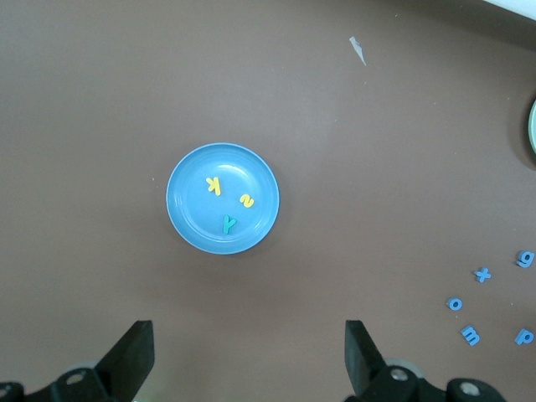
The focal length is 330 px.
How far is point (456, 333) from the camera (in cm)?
65.4
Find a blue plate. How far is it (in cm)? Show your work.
Position in the image: (224, 213)
Edge pixels: (167, 198), (278, 198)
Apparent span = 278 - 167 = 111 px
True span ≈ 19.7 cm
Depth = focal length * true span / apparent span = 330 * 19.7 / 111 = 58.6 cm
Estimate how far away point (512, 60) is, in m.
0.590
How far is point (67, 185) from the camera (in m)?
0.586
